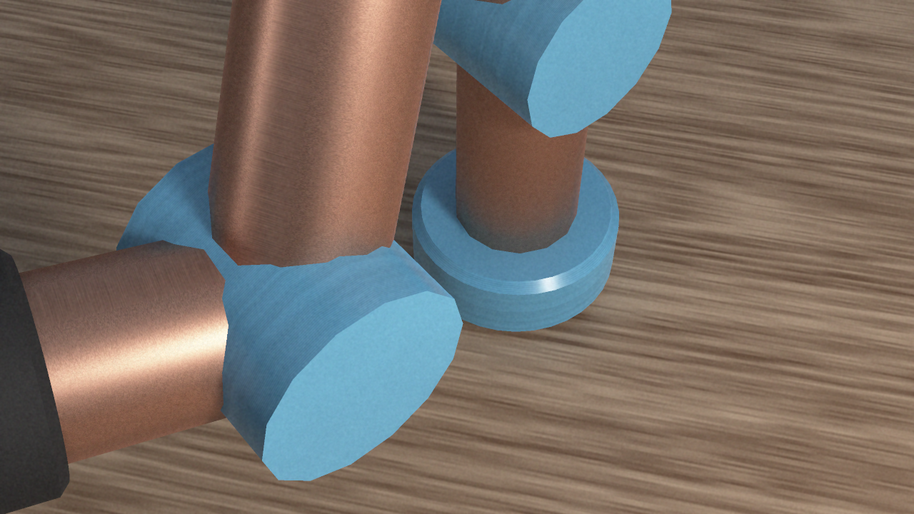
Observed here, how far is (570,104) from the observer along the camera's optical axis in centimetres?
43.4

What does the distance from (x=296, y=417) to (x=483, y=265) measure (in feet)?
0.667

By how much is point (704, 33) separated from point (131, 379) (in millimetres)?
428

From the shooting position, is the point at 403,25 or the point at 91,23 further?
the point at 91,23

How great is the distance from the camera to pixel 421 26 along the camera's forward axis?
1.009ft

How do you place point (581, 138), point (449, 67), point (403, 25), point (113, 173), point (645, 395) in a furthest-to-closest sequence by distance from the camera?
point (449, 67) > point (113, 173) > point (645, 395) > point (581, 138) > point (403, 25)

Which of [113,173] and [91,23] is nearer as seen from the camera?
[113,173]

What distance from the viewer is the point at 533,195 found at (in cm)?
49.0

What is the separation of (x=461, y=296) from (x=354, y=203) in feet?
0.683

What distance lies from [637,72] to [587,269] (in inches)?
3.88

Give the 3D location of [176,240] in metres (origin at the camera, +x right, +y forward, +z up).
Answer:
(-0.076, 0.334, 0.004)

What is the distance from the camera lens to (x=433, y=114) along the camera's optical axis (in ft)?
2.019

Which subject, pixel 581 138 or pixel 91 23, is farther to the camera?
pixel 91 23

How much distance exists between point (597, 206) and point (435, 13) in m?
0.236

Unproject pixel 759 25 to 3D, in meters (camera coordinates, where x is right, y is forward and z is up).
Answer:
(0.161, 0.657, 0.123)

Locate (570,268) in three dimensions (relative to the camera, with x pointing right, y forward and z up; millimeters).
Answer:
(47, 514, -5)

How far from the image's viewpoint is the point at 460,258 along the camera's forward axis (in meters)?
0.516

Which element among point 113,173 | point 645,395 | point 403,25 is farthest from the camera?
point 113,173

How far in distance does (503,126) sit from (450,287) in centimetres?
9.0

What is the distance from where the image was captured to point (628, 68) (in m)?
0.444

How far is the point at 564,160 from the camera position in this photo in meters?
0.482

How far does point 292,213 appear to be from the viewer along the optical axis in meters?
0.315

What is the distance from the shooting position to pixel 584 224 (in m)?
0.528
